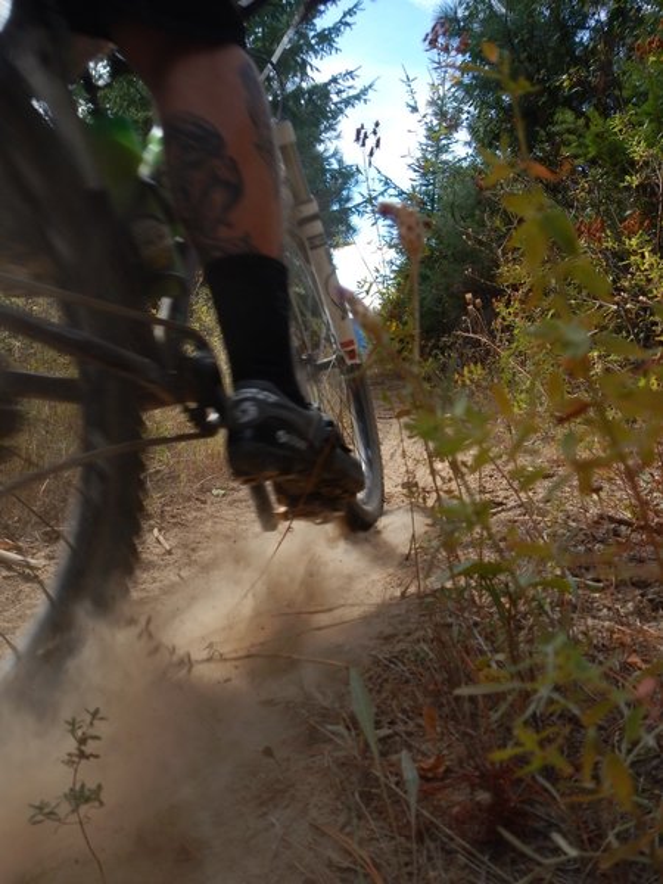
Prompt: Distance of the black sock seen at x=255, y=318 relative to the bicycle tire seen at x=335, y=388? I need it in meters. Answer in JSON.
Response: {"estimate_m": 0.90}

Prompt: what depth is the bicycle tire seen at x=335, y=388 at
I need it in meters. Answer in JSON.
Response: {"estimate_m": 2.45}

Prompt: Does the point at x=261, y=379 or the point at x=288, y=587 sit farther from the camera? Answer in JSON.
Response: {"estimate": "point at x=288, y=587"}

Prompt: So is the black sock further from the camera than 3 metres, would you say? Answer in JSON.
Response: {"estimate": false}

Prompt: Would you say the point at x=68, y=388 sits under 3 metres away from the camera? Answer in JSON.
Response: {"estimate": true}

Prompt: If I drew a straight line from the point at x=261, y=379 to the point at x=288, y=587, how long would it be? I need it in meters. Answer in JSON.
Response: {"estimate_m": 0.47}

Prompt: Estimate the real-world distance between the point at x=270, y=289 and the point at x=68, y=388. I need it in meters. Answer in JSON.
Response: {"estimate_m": 0.24}

Prompt: How far into the scene is the point at x=270, y=289, counting from the camera? I need it in meters. Answer in JSON.
Response: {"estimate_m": 1.57}

